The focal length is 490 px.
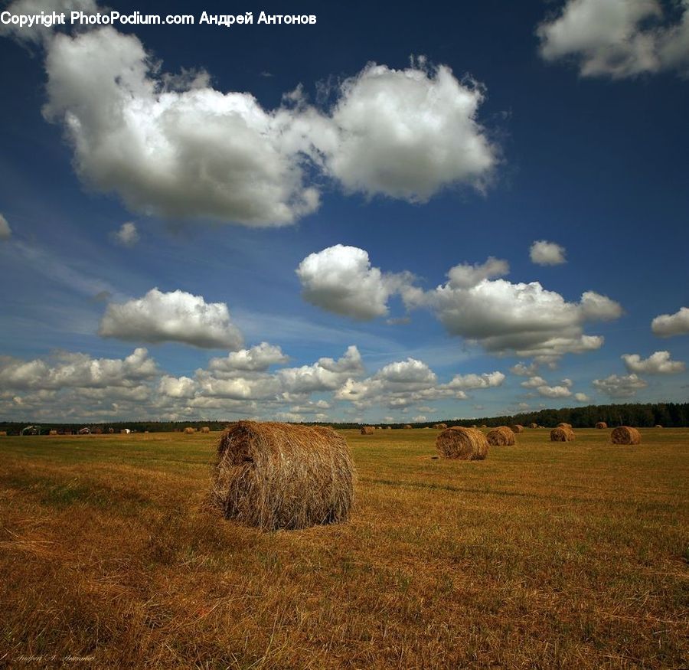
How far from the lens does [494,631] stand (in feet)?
16.1

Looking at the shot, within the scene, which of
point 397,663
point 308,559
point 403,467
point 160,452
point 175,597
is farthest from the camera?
point 160,452

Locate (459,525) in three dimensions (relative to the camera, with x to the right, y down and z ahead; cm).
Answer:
(221, 365, 938)

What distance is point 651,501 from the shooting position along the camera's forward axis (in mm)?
12258

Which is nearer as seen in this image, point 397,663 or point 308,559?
point 397,663

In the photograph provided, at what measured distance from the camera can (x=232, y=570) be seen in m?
6.62

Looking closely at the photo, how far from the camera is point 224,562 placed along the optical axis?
6.99 m

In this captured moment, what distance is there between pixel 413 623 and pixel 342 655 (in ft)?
3.27

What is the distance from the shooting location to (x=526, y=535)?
8.55 m

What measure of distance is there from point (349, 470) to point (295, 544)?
281 cm

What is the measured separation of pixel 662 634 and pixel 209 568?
5362 millimetres

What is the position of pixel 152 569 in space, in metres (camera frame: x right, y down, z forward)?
(-2.57, 3.14, 6.57)

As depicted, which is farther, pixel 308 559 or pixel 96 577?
pixel 308 559

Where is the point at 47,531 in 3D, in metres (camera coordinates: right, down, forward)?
(-5.14, 3.40, 8.49)

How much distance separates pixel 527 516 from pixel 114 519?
330 inches

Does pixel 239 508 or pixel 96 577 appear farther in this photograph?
pixel 239 508

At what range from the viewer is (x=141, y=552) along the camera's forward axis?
7246 millimetres

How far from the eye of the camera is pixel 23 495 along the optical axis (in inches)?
488

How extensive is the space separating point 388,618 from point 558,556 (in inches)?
138

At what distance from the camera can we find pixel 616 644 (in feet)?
15.4

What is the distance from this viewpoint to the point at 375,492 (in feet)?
44.8

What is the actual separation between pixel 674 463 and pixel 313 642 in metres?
23.6

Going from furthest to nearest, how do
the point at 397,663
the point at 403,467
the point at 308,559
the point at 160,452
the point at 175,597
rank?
the point at 160,452 > the point at 403,467 > the point at 308,559 > the point at 175,597 > the point at 397,663
